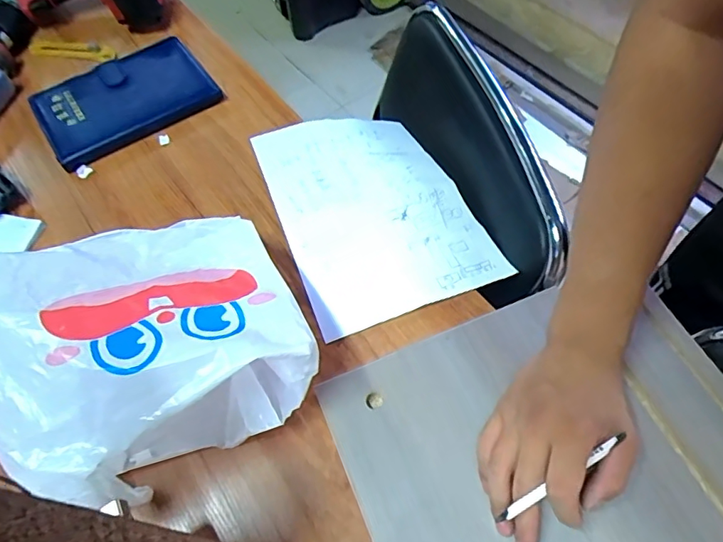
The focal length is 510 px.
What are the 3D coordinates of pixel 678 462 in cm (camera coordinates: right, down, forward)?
(25.9, 15.7, 41.9)

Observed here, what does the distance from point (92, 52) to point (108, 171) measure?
217 millimetres

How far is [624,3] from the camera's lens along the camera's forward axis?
164.7cm

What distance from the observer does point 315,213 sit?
0.567 metres

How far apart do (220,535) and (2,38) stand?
693 mm

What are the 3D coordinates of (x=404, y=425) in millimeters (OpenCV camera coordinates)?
(37, 133, 441)

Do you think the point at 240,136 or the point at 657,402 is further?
the point at 240,136

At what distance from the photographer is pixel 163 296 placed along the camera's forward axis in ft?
1.286

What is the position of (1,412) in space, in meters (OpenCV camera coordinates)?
(-0.240, 0.095, 0.342)

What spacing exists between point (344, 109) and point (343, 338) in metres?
1.355

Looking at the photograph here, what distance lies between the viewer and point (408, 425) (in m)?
0.441

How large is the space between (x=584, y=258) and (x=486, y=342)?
120 millimetres

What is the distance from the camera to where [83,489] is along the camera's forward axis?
1.142ft

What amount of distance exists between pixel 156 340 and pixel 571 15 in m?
1.806

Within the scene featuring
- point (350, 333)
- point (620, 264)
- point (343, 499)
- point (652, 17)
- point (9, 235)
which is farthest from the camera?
point (9, 235)

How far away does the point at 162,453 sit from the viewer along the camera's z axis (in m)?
0.438

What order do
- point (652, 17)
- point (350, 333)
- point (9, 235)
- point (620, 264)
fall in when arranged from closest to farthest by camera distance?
point (652, 17) < point (620, 264) < point (350, 333) < point (9, 235)

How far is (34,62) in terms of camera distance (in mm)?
710

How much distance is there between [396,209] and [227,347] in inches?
11.02

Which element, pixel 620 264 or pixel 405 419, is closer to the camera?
pixel 620 264

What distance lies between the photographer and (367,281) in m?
0.519

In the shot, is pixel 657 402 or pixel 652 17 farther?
pixel 657 402

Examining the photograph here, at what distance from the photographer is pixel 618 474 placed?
0.370 metres
